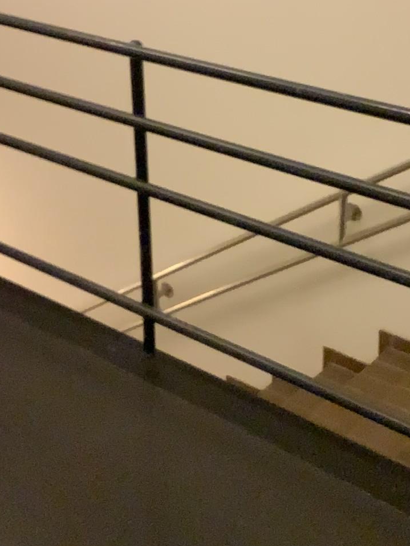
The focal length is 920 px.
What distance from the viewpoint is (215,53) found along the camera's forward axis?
11.9ft

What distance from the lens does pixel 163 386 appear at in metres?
2.48

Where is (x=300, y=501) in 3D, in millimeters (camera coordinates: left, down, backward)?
(-214, 506, -2090)

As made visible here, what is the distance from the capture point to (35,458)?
7.37 ft

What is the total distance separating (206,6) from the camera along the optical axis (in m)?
3.58

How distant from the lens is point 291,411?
8.24 ft

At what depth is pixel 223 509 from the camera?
2076 mm

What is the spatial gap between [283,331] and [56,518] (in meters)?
2.03

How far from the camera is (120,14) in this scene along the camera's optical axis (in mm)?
3926

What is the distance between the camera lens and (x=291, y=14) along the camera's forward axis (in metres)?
3.31

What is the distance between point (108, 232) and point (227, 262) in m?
0.76

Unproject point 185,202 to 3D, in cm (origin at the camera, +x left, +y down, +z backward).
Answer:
(5, -17, -223)

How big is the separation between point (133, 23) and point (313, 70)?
955mm

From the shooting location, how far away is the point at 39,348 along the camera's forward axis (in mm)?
2650

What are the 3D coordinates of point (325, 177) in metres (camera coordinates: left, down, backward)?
(-0.26, -0.21, -1.98)
